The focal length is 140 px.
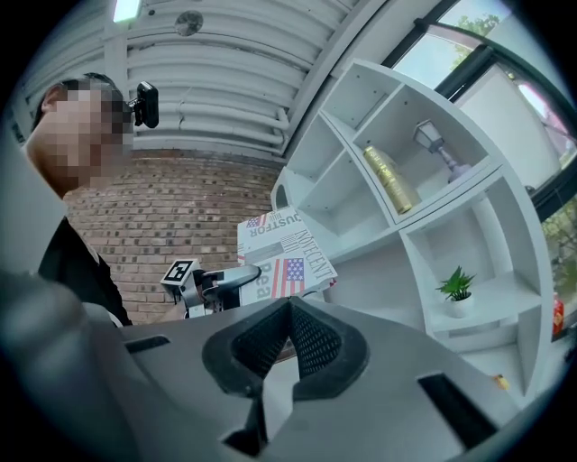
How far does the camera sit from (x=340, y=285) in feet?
2.656

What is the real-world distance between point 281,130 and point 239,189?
0.710 meters

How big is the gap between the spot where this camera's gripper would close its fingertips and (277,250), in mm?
165

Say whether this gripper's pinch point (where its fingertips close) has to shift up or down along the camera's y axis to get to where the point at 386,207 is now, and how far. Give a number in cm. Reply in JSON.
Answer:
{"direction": "up", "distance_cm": 11.3}

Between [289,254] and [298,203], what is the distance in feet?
1.760

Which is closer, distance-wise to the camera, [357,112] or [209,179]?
[357,112]

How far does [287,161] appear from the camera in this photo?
156.6 centimetres

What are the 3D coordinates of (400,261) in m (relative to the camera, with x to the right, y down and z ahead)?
(0.494, 0.137, 0.502)

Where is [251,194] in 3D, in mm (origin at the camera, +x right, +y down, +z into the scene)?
(-337, -316, 1149)

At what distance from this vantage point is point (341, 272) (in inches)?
31.93

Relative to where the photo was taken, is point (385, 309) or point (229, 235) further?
point (229, 235)

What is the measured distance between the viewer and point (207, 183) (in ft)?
3.308

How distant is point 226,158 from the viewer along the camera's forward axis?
1212 mm

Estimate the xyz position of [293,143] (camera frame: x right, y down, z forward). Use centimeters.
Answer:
(4.5, -101.3, 142.1)

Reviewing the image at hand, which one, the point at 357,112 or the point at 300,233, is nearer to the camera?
the point at 300,233

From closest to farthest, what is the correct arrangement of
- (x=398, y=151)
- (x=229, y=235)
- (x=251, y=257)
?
1. (x=251, y=257)
2. (x=398, y=151)
3. (x=229, y=235)

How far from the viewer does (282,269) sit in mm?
239

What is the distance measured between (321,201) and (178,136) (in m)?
1.401

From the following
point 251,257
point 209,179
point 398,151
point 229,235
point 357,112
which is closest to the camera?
point 251,257

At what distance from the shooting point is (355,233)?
26.08 inches

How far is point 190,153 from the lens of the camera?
1048mm

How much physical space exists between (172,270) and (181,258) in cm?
69.0

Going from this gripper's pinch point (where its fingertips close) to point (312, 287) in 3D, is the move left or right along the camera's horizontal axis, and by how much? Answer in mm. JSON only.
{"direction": "right", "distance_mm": 44}

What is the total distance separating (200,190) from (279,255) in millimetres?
1045

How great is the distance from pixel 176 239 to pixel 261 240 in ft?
2.677

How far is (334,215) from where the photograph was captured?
31.13 inches

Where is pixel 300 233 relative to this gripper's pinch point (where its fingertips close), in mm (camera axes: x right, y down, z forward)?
(31, -47, 184)
